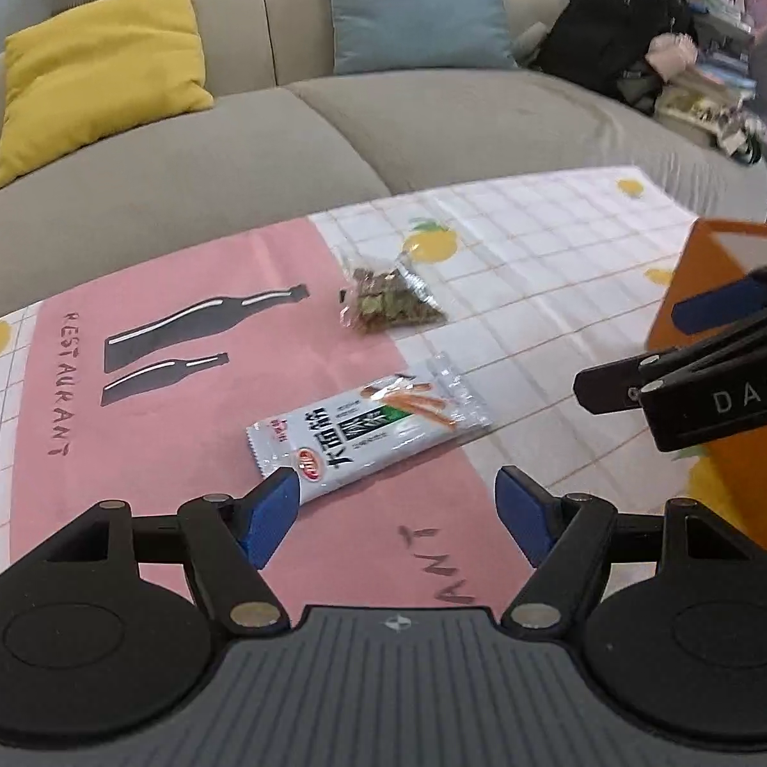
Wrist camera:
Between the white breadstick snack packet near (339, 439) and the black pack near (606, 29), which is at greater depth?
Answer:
the black pack
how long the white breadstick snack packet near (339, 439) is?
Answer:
139 mm
